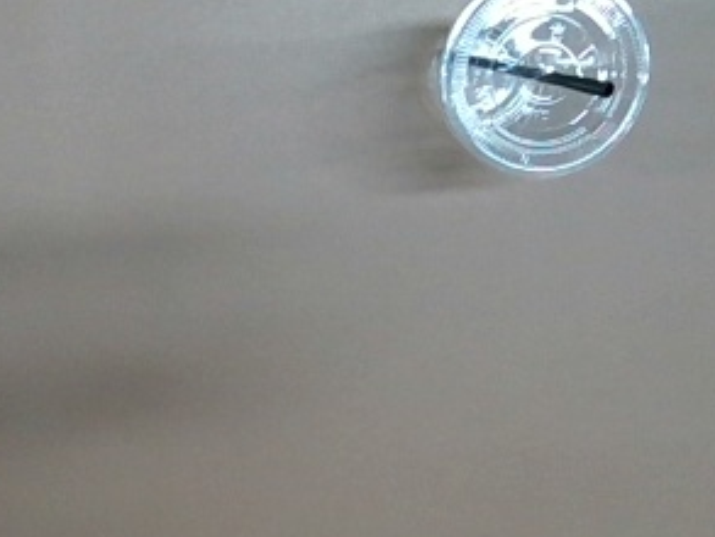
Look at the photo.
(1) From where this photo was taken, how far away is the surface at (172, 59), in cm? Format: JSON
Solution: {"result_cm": 57.8}
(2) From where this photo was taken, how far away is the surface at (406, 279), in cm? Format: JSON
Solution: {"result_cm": 62.1}
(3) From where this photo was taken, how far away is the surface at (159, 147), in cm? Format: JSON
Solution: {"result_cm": 58.8}
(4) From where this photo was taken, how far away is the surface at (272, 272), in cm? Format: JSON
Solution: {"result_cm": 61.1}
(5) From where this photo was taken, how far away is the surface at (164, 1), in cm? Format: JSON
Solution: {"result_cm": 57.1}
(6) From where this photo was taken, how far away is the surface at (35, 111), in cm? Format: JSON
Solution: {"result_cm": 57.6}
